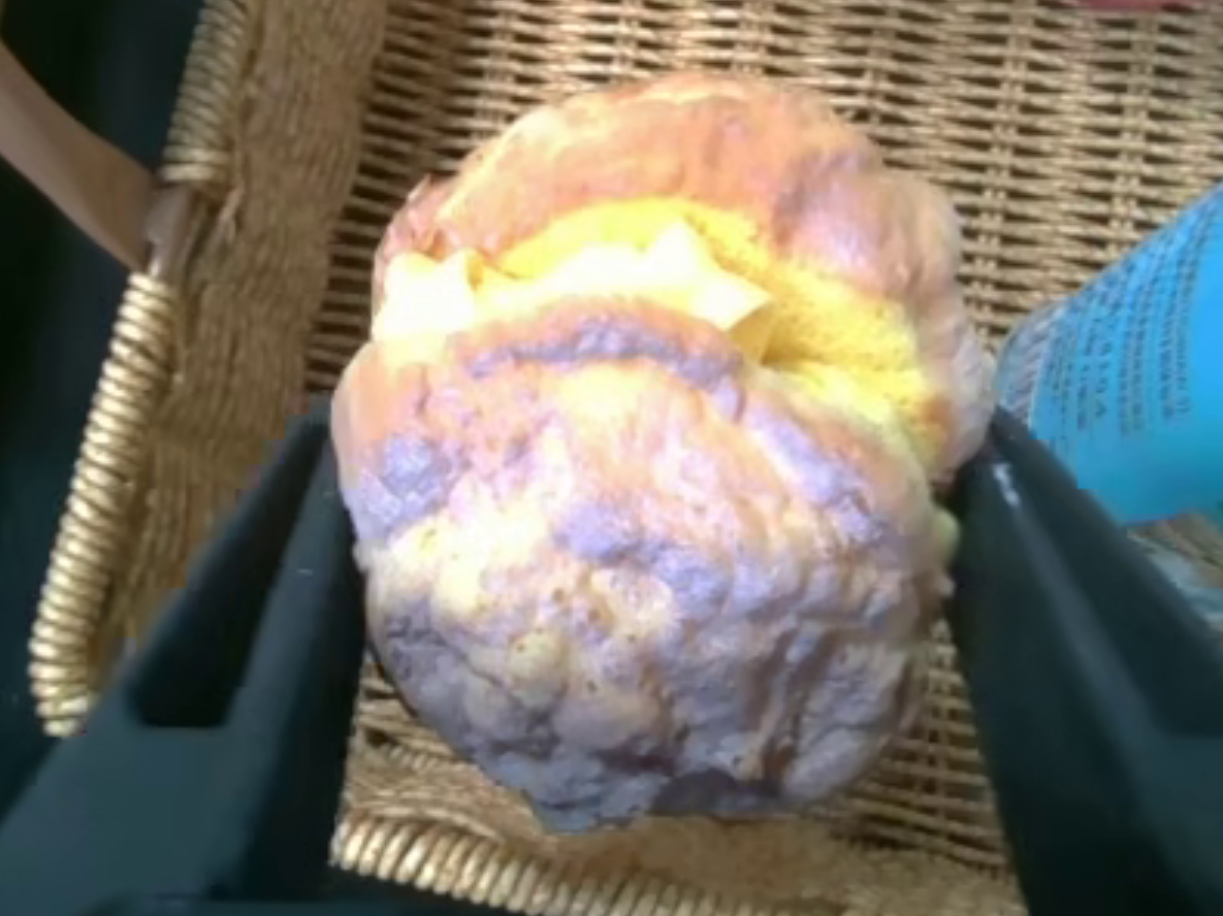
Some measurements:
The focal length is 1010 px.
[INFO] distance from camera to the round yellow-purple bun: 82 millimetres
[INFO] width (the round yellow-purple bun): 62 millimetres
